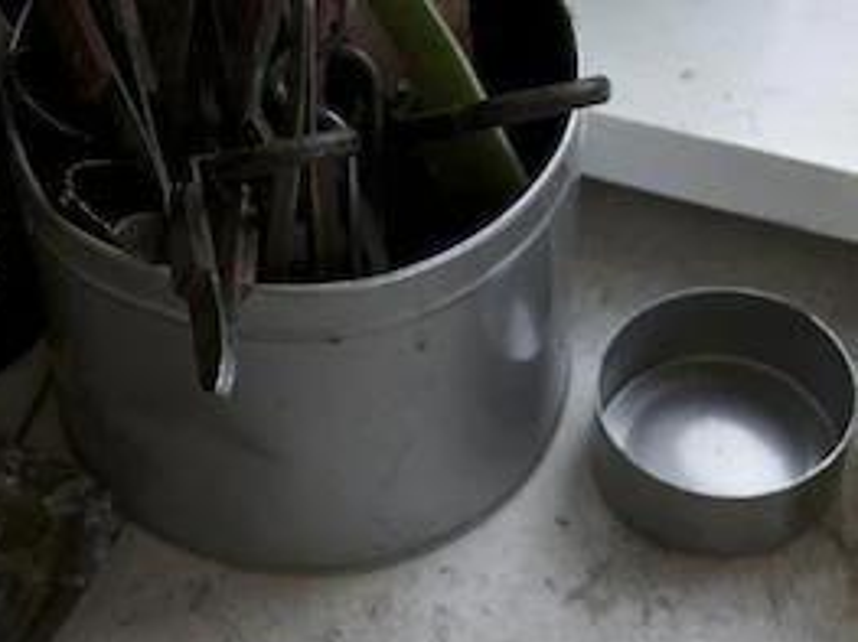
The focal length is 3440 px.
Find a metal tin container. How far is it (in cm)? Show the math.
Position in the image: (321, 386)
Endpoints: (66, 412), (569, 360)
Apparent size = √((569 - 66)² + (412 - 360)²) = 506 px
Physical size ≈ 11.9 cm
Distance = focal length · physical size / apparent size = 3440 · 11.9 / 506 = 80.9 cm
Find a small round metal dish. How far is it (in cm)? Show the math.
Position in the image: (722, 422)
Endpoints: (660, 542), (787, 301)
Apparent size = √((787 - 660)² + (542 - 301)²) = 272 px
Physical size ≈ 6.9 cm
Distance = focal length · physical size / apparent size = 3440 · 6.9 / 272 = 87.3 cm
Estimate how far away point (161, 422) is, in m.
0.819
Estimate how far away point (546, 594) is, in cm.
84.6
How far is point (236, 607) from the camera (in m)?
0.851
